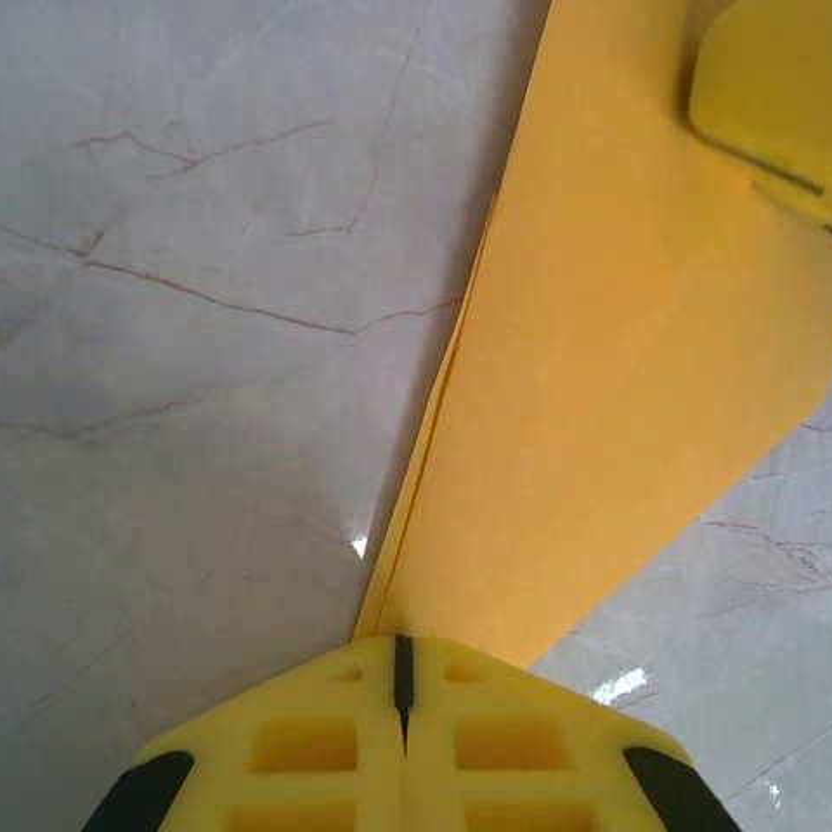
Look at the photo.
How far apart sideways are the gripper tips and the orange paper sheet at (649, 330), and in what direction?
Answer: Looks like 39 millimeters right.
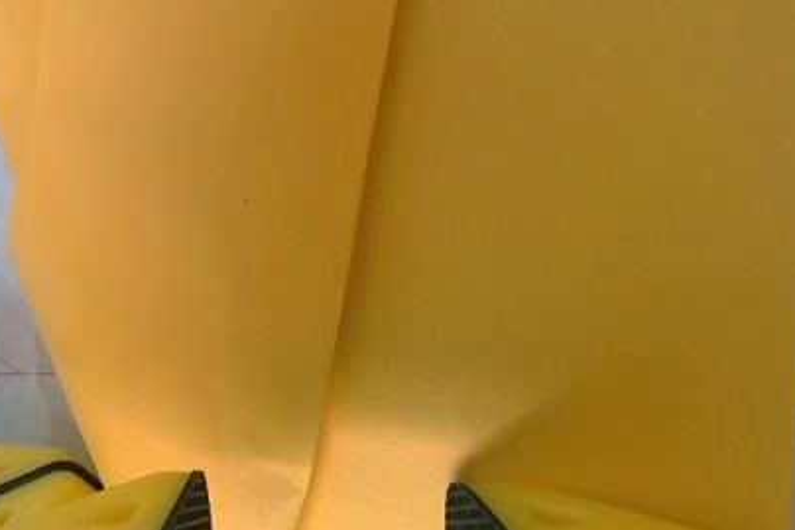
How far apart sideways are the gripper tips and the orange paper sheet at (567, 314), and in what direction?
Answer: Looks like 21 millimeters right.
